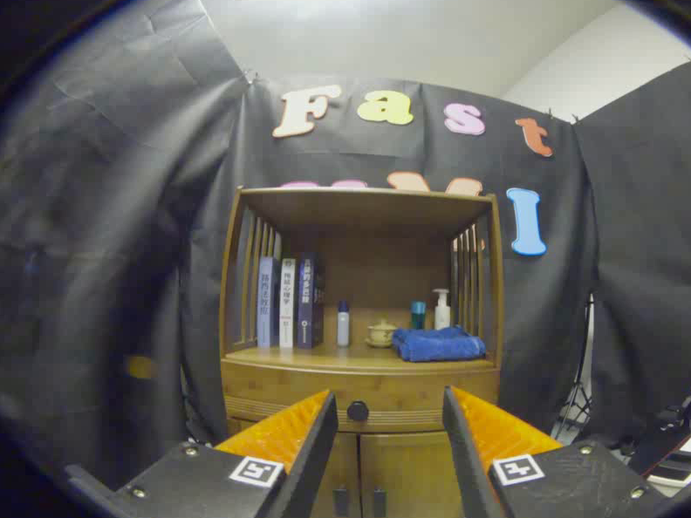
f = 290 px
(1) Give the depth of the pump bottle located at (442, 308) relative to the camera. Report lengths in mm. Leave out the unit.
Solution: 753
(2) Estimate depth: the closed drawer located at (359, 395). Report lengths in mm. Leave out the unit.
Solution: 453
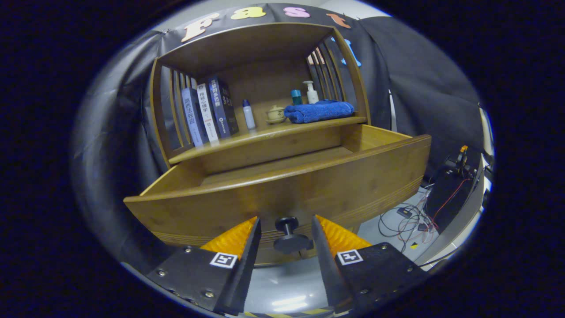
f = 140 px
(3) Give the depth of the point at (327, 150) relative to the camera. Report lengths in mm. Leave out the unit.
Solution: 443
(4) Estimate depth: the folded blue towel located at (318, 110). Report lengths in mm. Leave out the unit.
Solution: 344
